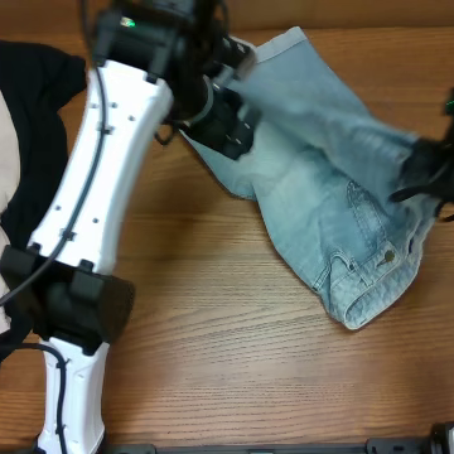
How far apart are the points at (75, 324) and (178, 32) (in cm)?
28.0
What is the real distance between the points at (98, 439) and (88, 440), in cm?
2.9
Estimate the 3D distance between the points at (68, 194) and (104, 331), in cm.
12.6
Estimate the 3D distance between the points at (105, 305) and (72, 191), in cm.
10.1
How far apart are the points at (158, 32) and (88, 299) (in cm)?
23.4
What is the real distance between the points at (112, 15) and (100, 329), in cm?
27.6
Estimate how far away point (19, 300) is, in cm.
52.5
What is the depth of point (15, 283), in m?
0.490
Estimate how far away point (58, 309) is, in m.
0.532
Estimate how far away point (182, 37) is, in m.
0.502
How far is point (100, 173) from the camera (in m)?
0.484
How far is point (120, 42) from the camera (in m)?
0.497
